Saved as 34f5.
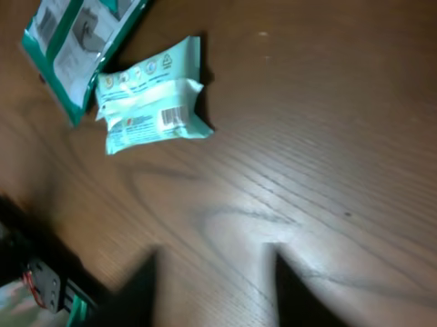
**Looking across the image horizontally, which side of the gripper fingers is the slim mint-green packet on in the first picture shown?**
Left.

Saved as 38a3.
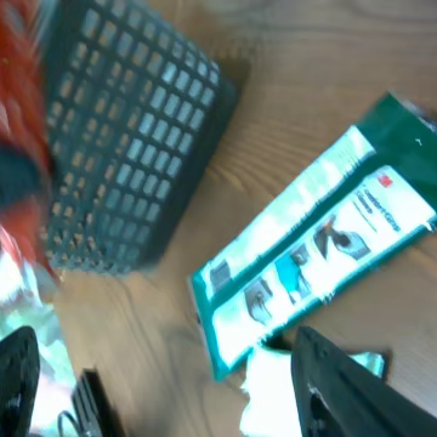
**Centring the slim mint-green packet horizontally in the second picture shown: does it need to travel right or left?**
Left.

